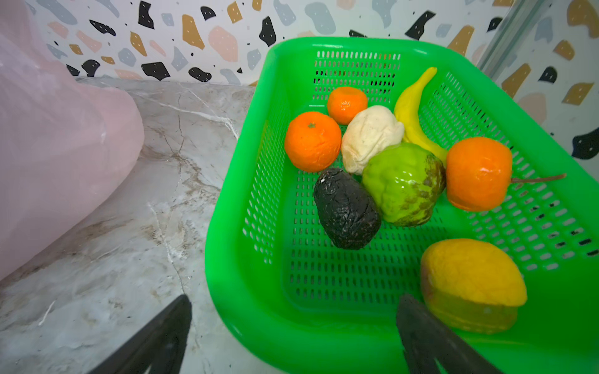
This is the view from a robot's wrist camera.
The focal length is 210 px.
The distance separating the bag near (48, 145) and the banana near (410, 110) is roughly 40.6 cm.
Width-wise, the dark avocado comes in at 5.1 cm.
The green basket sits 11.8 cm from the camera.
Comparing the bag and the banana, the more distant object is the banana.
As far as I can tell, the dark avocado is 18.1 cm from the camera.
